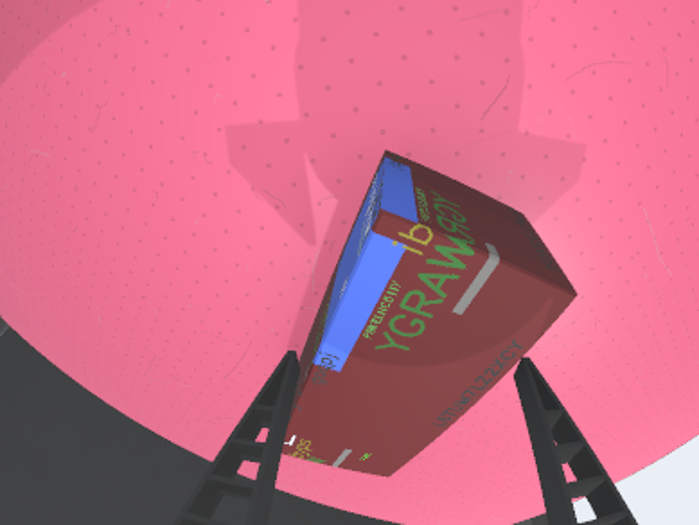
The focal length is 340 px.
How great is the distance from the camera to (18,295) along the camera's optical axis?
0.204 metres

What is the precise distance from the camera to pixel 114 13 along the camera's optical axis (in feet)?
0.312

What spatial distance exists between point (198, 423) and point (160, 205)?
8.11 inches

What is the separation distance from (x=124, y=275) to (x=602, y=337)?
0.284m

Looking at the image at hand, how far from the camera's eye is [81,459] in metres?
0.342

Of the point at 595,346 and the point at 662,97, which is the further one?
the point at 595,346

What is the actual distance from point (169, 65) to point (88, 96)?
5.0 cm

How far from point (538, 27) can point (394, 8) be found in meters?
0.051

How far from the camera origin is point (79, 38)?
10.0cm

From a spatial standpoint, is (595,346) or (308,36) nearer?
(308,36)

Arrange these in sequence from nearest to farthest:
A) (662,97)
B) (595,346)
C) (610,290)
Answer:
(662,97)
(610,290)
(595,346)

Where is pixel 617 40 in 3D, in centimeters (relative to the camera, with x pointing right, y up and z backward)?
(9.8, 8.7, -8.2)

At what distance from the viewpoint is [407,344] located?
0.098 metres

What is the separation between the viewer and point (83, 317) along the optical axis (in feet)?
0.660

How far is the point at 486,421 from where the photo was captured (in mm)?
214

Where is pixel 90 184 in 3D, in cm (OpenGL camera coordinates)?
(-13.5, 4.2, -14.1)

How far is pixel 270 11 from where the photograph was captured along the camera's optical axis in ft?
0.319

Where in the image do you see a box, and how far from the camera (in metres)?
(419, 319), 0.092 metres
